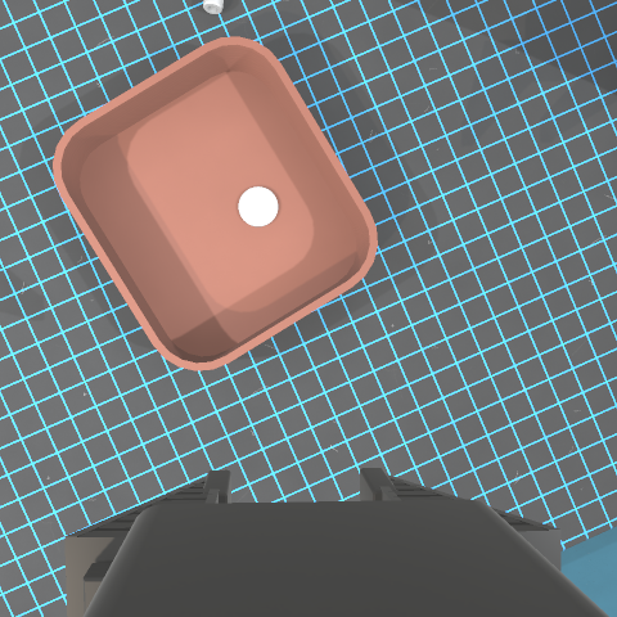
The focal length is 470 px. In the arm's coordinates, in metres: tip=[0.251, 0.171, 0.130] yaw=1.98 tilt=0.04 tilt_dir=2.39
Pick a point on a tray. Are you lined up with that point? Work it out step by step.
Tray: at (187, 193)
Where the gripper would land: (266, 387)
Gap right in the image ~ -0.049 m
Gap up in the image ~ 0.126 m
Image right, in the arm's axes = (cos(yaw), sin(yaw)) = (cos(1.98), sin(1.98)) = (-0.398, 0.917)
Image up, in the arm's axes = (-sin(yaw), cos(yaw)) = (-0.917, -0.398)
Move = gap right * image right + gap up * image up = -0.049 * (-0.398, 0.917) + 0.126 * (-0.917, -0.398) = (-0.096, -0.095) m
Goal = tip + move = (0.251, 0.171) + (-0.096, -0.095) = (0.155, 0.076) m
Length of the move = sqrt((-0.096)**2 + (-0.095)**2) = 0.135 m
Lined up (within 0.02 m)? 0.135 >= 0.02, so no
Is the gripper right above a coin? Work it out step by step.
Coin: at (257, 206)
Where the gripper would land: (266, 387)
Gap right in the image ~ -0.004 m
Gap up in the image ~ 0.117 m
Image right, in the arm's axes = (cos(yaw), sin(yaw)) = (cos(1.98), sin(1.98)) = (-0.398, 0.917)
Image up, in the arm's axes = (-sin(yaw), cos(yaw)) = (-0.917, -0.398)
Move = gap right * image right + gap up * image up = -0.004 * (-0.398, 0.917) + 0.117 * (-0.917, -0.398) = (-0.106, -0.050) m
Goal = tip + move = (0.251, 0.171) + (-0.106, -0.050) = (0.145, 0.121) m
Length of the move = sqrt((-0.106)**2 + (-0.050)**2) = 0.117 m
Lined up (within 0.02 m)? 0.117 >= 0.02, so no
